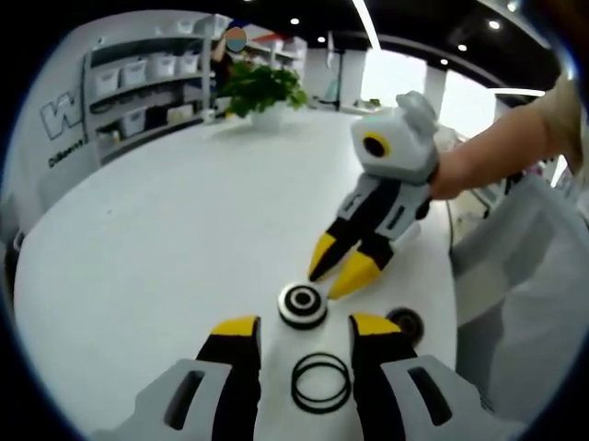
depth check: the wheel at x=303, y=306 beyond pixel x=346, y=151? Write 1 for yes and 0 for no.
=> 0
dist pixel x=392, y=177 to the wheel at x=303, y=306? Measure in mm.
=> 146
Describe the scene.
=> Grippers with yellow tips are working over a white table that holds a small round silver-and-black part, thin black rings and another dark round part. A person's arm reaches in from the right holding one of the grippers. Behind the table are a green plant, shelves with white bins, and bright windows.
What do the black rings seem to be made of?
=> They look like they are made of rubber.
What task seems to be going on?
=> Someone seems to be using hand-held grippers to handle small round parts on a table.
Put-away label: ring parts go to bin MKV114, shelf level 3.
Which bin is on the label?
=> Bin MKV114.
